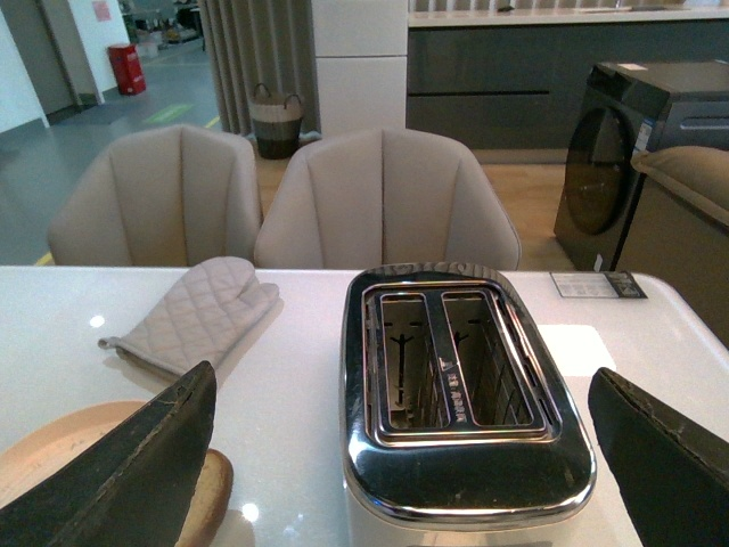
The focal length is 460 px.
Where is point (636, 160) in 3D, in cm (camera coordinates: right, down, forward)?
(91.7, -40.1, 151.9)

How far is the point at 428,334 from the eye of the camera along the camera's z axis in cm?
36.6

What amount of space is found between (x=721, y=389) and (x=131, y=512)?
2.240 ft

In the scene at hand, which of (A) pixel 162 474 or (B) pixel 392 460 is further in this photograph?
(B) pixel 392 460

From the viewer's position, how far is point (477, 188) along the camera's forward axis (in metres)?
0.863

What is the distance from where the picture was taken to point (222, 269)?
2.384ft

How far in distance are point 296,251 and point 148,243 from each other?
38.4cm

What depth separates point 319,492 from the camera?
0.443 meters

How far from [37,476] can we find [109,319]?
0.269m

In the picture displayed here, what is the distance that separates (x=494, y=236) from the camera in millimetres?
836

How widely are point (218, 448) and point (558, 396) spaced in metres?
0.358

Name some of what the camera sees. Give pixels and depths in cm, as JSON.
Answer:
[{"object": "bread", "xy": [211, 496], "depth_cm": 37.4}]

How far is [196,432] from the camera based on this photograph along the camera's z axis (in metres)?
0.089

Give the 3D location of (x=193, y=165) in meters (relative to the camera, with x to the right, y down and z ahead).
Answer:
(-0.363, -0.239, 0.958)

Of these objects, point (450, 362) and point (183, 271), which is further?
point (183, 271)

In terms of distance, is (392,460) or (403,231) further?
(403,231)

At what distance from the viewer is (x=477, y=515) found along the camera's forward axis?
0.777 ft

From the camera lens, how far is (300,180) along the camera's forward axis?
86.8 cm
